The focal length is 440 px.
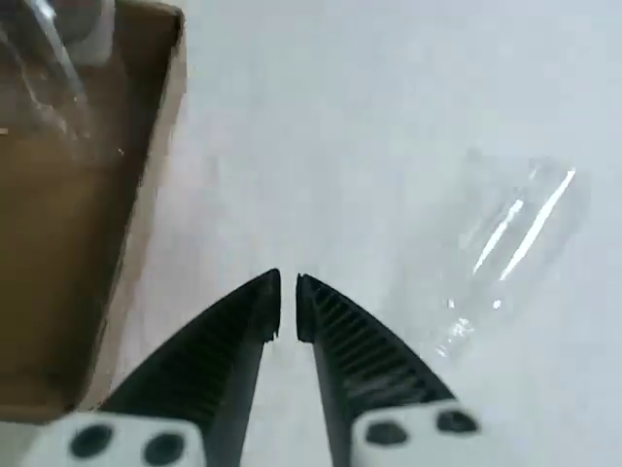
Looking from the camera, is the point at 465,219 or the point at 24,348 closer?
the point at 24,348

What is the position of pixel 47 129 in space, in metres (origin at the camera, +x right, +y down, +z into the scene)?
(-0.132, -0.050, 0.212)

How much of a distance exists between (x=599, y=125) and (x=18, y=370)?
0.349 meters

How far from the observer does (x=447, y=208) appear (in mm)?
243

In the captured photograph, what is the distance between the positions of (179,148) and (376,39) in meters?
0.144

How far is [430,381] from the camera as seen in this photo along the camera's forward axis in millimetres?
93

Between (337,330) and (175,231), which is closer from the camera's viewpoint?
(337,330)

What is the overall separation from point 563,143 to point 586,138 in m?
0.019

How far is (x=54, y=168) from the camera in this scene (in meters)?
0.208

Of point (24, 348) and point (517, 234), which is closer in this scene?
point (24, 348)

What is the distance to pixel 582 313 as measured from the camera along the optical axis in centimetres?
23.6

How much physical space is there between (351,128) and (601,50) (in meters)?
0.210

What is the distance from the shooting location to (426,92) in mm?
270

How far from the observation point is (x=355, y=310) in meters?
0.118

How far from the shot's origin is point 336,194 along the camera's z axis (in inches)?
9.19

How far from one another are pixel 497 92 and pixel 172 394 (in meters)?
0.269

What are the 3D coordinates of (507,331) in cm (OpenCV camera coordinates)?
(9.6, 5.0, 22.5)

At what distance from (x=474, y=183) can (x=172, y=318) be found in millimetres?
178

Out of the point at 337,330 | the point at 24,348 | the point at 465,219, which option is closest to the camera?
the point at 337,330

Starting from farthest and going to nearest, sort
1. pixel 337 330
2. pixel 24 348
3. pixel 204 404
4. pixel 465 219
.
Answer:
pixel 465 219 > pixel 24 348 > pixel 337 330 > pixel 204 404

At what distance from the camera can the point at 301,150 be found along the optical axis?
239 millimetres

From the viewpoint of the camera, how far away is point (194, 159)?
0.225 m

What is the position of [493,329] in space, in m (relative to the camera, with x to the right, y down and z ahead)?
(0.088, 0.048, 0.224)
